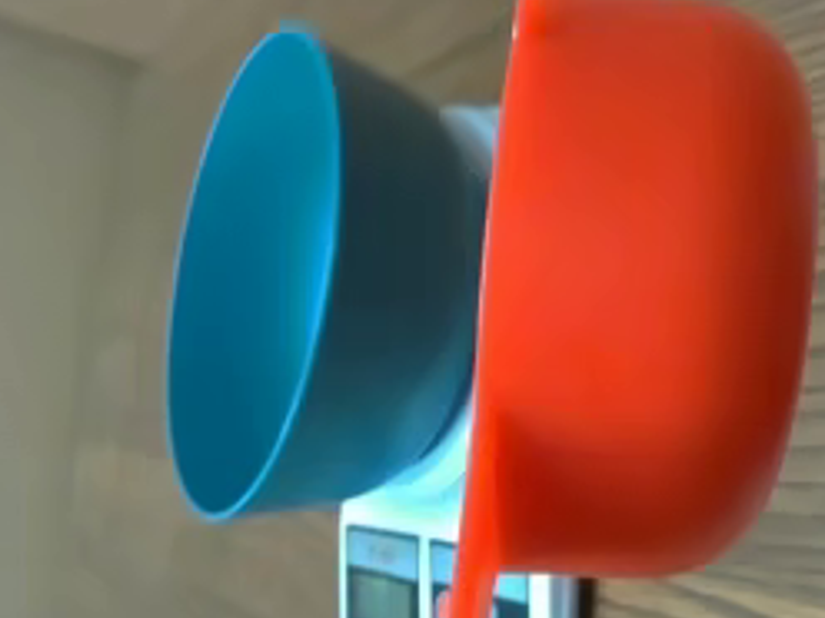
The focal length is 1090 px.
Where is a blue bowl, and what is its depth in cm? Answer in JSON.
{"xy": [281, 240], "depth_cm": 44.2}
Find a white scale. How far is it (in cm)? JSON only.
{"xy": [400, 519], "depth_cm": 41.7}
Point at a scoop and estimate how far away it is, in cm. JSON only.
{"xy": [650, 220], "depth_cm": 9.2}
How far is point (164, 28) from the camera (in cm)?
94.1
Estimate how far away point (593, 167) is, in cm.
9.2
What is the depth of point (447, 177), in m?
0.330
